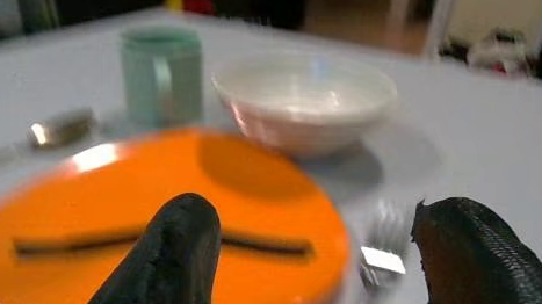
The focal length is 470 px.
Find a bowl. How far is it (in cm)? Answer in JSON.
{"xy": [335, 87], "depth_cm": 47.1}
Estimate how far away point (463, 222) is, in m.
0.083
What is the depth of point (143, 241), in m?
0.080
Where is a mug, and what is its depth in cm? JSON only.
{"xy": [163, 56], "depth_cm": 42.7}
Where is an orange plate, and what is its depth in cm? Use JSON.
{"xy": [108, 188], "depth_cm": 36.5}
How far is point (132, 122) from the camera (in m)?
0.451
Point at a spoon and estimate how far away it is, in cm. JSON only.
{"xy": [65, 128], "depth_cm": 43.8}
